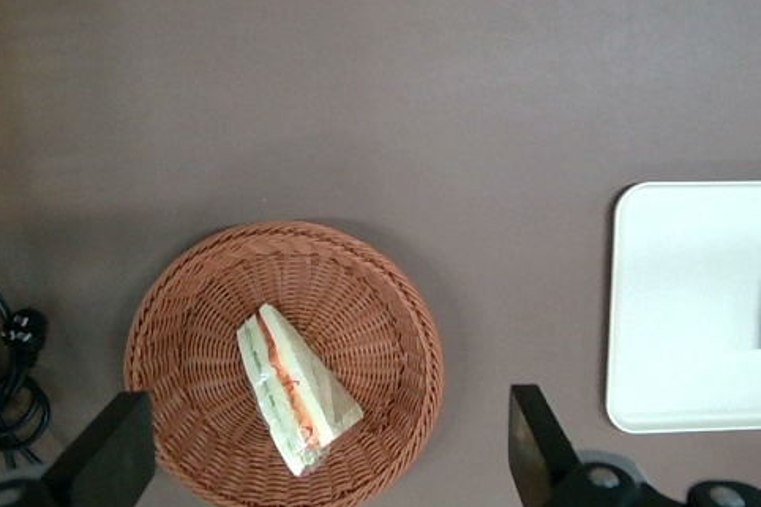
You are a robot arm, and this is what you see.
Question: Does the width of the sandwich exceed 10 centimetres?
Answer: No

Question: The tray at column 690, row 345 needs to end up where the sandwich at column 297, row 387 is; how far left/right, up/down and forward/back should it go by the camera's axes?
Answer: Left: 38.7 centimetres, down: 0.8 centimetres, back: 11.1 centimetres

